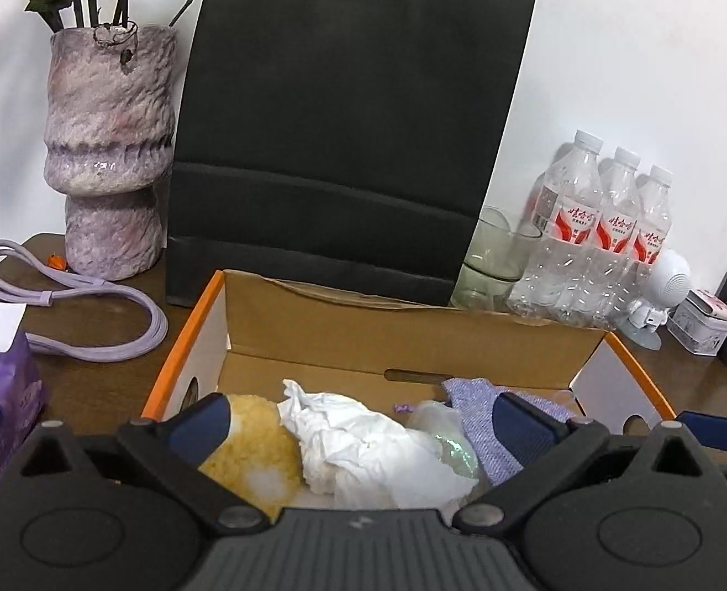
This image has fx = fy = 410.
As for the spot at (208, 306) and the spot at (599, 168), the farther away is the spot at (599, 168).
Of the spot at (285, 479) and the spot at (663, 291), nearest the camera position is the spot at (285, 479).
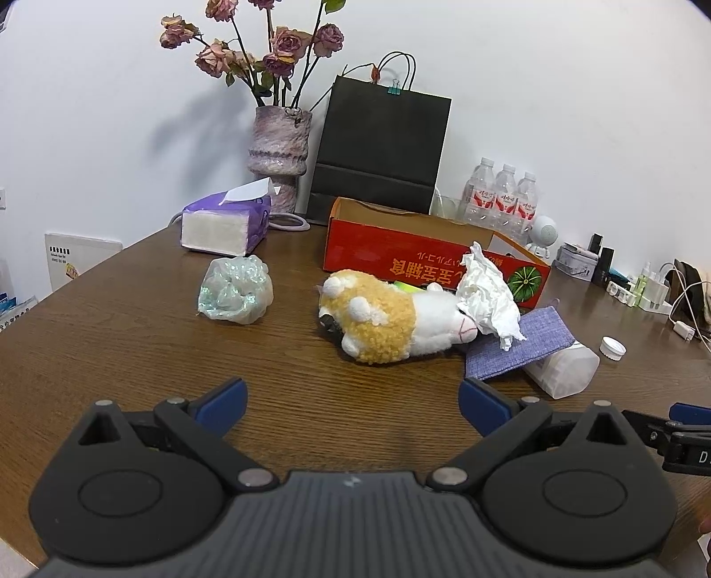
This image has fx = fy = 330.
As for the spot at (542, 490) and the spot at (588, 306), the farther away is the spot at (588, 306).
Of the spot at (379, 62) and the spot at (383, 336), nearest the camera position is the spot at (383, 336).
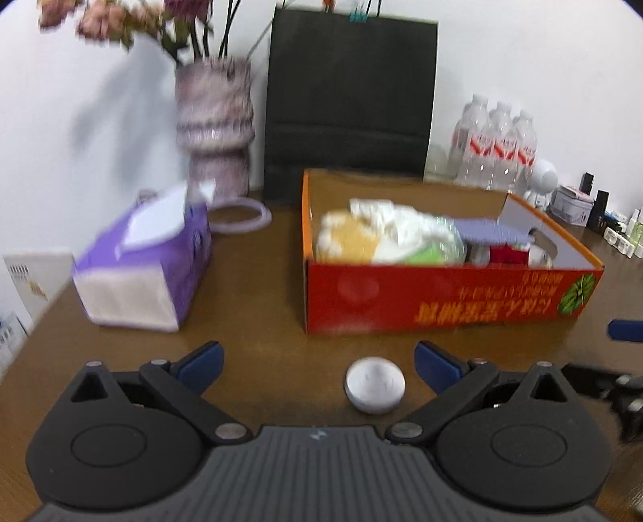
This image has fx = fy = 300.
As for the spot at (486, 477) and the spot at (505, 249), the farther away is the spot at (505, 249).
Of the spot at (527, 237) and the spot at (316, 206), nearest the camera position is the spot at (527, 237).
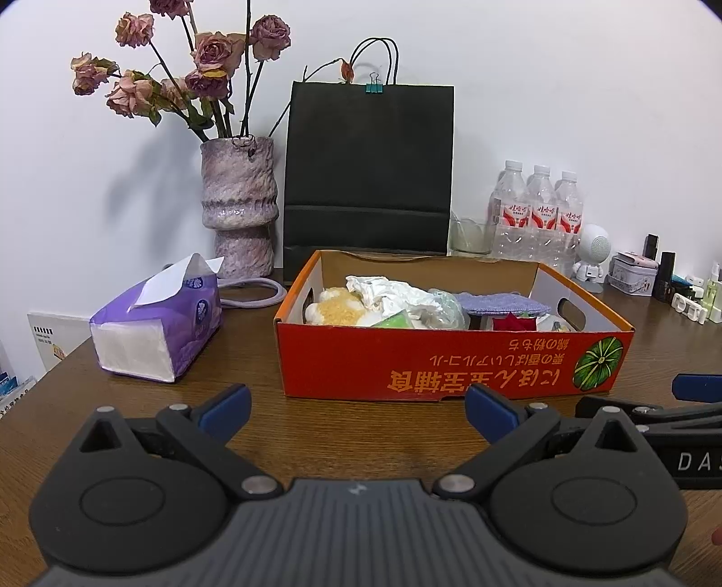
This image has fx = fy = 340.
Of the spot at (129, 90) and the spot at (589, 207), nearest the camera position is the spot at (129, 90).
